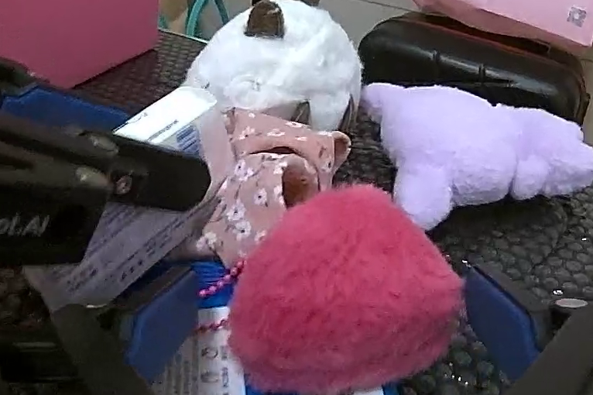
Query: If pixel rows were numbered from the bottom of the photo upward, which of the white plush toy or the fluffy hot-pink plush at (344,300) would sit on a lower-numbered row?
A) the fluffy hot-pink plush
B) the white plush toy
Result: A
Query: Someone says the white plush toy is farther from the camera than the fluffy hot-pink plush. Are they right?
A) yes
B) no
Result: A
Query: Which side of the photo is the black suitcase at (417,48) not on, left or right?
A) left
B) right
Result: A
